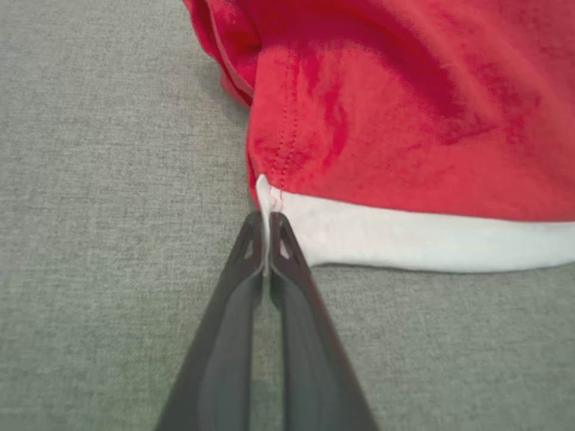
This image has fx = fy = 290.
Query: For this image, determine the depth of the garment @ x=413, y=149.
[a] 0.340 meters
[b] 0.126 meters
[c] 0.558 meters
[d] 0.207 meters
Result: [b]
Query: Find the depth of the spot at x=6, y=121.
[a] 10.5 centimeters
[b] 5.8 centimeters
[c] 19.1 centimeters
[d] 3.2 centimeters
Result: [a]
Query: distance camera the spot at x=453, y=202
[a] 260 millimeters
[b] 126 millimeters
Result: [b]
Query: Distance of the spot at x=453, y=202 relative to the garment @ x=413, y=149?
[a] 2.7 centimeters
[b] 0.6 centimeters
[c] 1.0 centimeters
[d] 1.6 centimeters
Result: [a]
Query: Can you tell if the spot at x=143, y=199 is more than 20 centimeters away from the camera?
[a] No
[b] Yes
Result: [a]
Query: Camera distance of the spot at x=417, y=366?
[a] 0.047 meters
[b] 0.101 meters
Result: [b]
